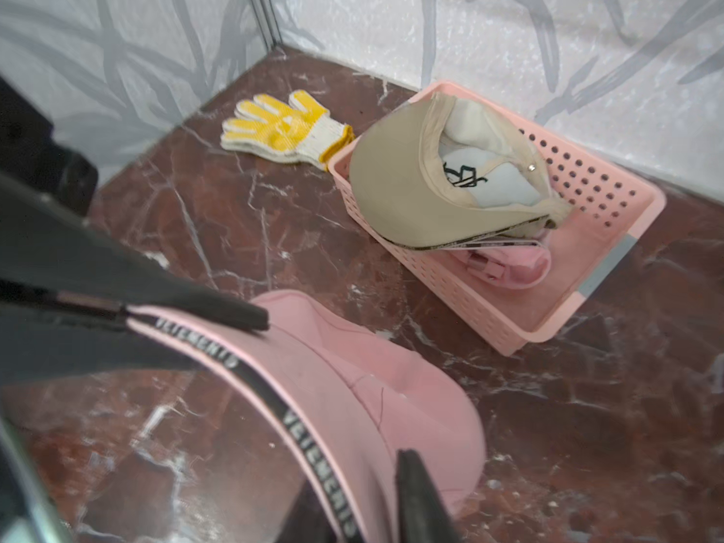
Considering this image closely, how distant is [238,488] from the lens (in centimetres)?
32.2

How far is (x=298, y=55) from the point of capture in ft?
2.235

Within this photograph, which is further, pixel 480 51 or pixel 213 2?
pixel 213 2

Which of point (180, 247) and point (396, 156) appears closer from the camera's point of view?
point (396, 156)

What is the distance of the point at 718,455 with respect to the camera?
284mm

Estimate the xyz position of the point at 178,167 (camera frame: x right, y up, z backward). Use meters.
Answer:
(-0.312, 0.164, -0.563)

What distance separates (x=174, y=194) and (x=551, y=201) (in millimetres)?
535

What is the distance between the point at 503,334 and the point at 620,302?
16.0 centimetres

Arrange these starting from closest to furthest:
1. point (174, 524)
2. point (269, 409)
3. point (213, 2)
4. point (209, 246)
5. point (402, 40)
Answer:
point (269, 409) < point (174, 524) < point (209, 246) < point (402, 40) < point (213, 2)

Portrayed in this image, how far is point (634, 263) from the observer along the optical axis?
37.5cm

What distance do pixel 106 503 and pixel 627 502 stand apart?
492 millimetres

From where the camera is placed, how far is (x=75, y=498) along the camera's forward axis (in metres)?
0.338

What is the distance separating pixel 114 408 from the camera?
0.377m

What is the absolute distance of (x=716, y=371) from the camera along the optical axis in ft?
1.029

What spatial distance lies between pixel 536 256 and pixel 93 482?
0.511 meters

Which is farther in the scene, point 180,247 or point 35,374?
point 180,247

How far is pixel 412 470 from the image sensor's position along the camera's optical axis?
8.1 centimetres

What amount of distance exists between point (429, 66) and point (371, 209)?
0.377 meters

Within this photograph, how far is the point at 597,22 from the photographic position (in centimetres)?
39.0

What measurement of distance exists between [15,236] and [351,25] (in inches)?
26.64

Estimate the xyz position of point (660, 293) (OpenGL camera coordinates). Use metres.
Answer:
(0.329, -0.022, -0.356)

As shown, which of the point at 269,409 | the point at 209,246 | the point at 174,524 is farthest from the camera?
the point at 209,246

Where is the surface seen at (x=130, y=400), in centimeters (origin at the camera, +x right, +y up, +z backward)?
(-26.6, -13.9, -37.9)
